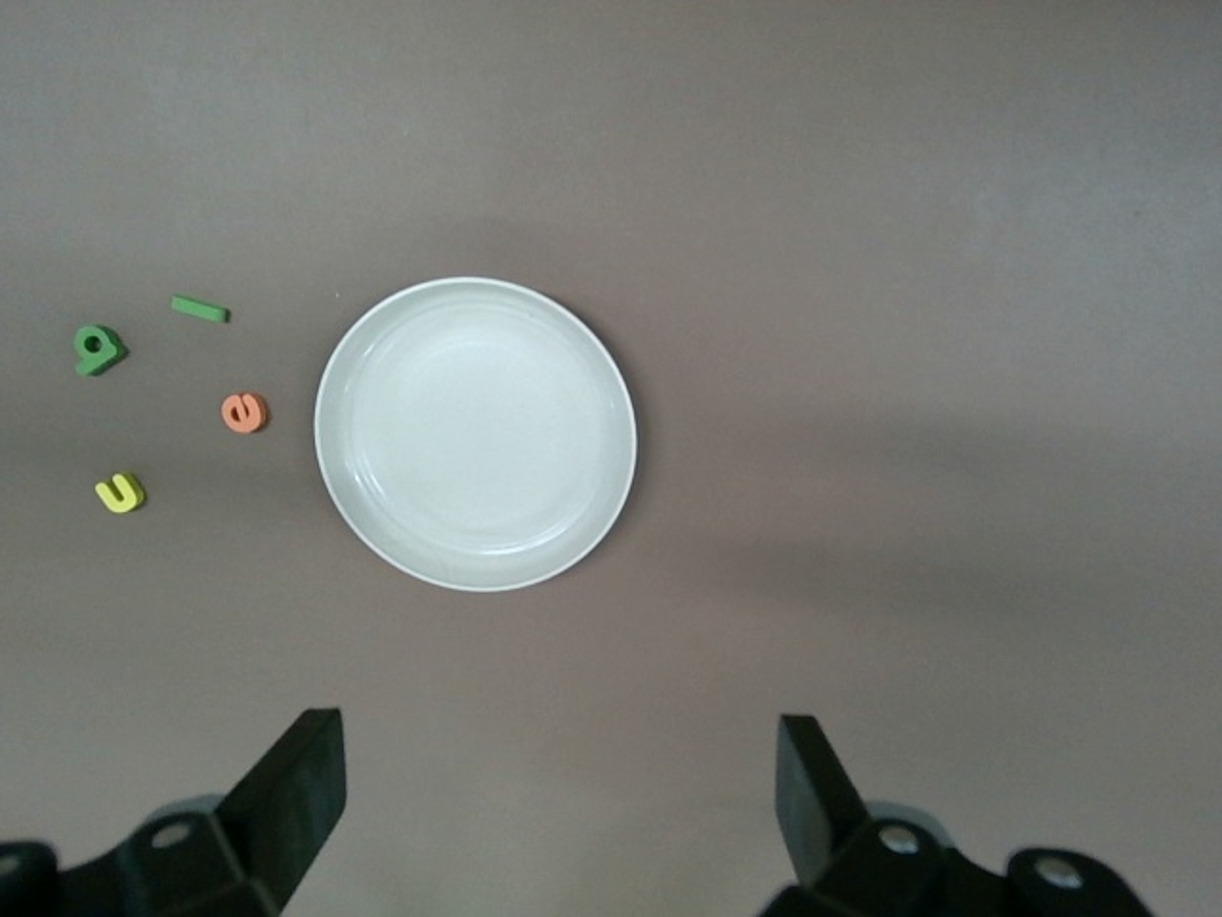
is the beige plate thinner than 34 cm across yes
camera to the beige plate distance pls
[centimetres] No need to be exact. 48
